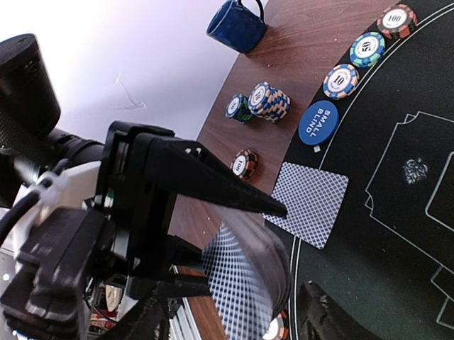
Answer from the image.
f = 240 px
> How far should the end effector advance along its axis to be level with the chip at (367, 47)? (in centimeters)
It's 15.2cm.
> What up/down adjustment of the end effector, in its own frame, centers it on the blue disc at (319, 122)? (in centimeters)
Go 4.0cm up.
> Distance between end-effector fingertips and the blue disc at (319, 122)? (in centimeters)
Close to 18.2cm.
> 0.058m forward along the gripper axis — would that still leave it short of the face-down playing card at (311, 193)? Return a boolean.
True
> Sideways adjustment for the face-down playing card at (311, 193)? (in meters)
My estimate is 0.069m to the right.
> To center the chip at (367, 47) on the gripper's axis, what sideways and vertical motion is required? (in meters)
The gripper should go 0.128m to the right and 0.118m up.
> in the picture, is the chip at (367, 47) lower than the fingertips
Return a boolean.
False.
